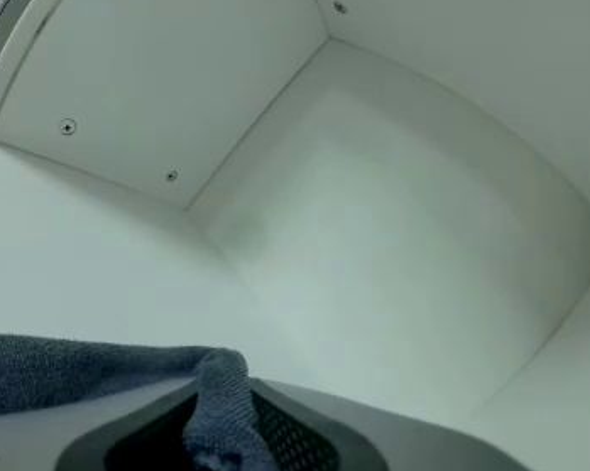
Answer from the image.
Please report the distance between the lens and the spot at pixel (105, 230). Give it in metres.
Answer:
Roughly 0.162 metres.
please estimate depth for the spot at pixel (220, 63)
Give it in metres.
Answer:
Roughly 0.226 metres.
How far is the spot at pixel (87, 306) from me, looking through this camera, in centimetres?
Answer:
Roughly 10.2 centimetres.
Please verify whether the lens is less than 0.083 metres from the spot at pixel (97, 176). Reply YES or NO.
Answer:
NO.
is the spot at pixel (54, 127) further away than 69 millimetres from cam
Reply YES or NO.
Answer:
YES.
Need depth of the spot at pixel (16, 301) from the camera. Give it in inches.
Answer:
Roughly 2.7 inches.
